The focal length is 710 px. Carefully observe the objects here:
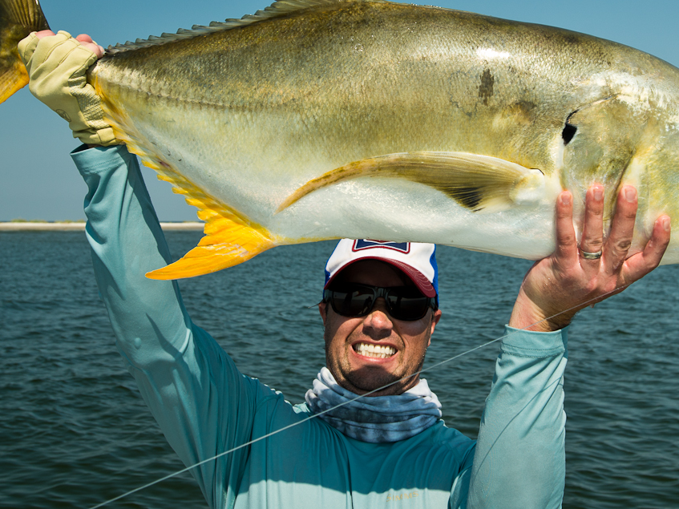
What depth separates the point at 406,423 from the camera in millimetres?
2669

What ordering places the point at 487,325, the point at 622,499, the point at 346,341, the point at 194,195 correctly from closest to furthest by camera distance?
1. the point at 194,195
2. the point at 346,341
3. the point at 622,499
4. the point at 487,325

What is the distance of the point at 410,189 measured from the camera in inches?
80.6

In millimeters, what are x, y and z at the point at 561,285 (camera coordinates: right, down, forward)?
(638, 88, 2022)

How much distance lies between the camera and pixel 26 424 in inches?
470

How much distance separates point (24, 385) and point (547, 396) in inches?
563

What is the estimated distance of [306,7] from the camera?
2.21m

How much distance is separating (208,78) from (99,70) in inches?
16.8

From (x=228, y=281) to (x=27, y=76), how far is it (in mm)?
33491

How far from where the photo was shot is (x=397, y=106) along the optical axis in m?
2.02

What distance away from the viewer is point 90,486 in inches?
374

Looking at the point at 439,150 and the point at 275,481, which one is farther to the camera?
the point at 275,481

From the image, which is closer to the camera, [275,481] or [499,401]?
[499,401]

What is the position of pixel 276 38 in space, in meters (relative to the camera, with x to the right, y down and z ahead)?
(-0.20, -0.67, 2.15)

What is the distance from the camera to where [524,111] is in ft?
6.54

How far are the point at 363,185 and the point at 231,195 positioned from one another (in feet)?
1.52

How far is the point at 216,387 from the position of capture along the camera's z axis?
2.57m

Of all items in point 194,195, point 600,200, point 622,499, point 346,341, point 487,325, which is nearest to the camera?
point 600,200

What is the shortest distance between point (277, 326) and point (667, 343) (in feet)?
35.5

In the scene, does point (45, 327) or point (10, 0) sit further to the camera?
point (45, 327)

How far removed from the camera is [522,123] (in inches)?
78.7

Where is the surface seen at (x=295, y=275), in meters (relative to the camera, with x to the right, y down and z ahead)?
(-2.52, 1.16, 40.85)

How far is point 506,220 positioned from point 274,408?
1.19 metres
